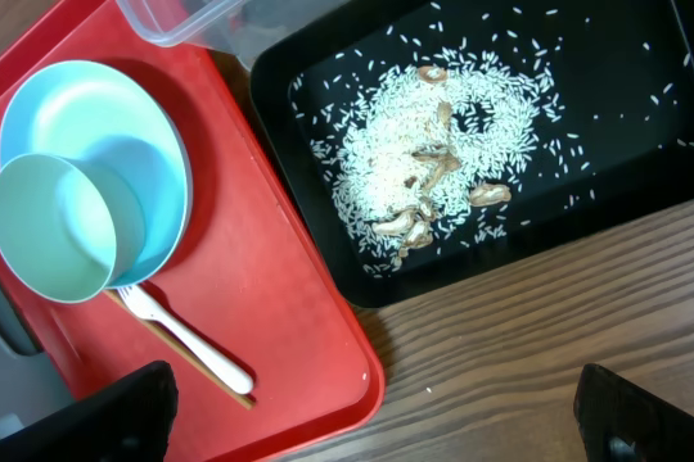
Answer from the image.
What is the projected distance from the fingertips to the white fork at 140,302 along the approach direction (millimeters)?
Around 233 mm

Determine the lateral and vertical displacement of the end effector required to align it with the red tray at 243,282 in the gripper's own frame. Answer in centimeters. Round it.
Left 11 cm and down 11 cm

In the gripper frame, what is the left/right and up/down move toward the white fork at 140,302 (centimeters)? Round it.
Left 21 cm and down 14 cm

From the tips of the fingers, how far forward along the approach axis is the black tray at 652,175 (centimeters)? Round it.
Around 19 cm

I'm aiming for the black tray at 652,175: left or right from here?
Right

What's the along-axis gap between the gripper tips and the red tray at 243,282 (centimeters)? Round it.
Around 23 cm

